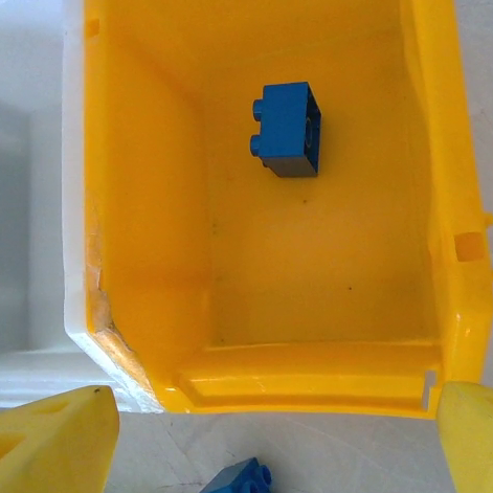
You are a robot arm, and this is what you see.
How far across, left or right, is the blue lego @ (287, 112) from the jaws in centimeters? Just the number. Count right as positive. 0.5
How far does the hand have to reach forward to get level with the yellow bin @ (254, 290) in centimeters? Just the number. 10.1
distance left right from fingers to the yellow bin @ (254, 290) in centimeters? Just the number. Count right as positive. -0.9
What vertical jog, in the end effector's frame, puts the fingertips in line with the blue lego @ (287, 112) in centimeters? Just the number. Use signs: + is down. -4.9
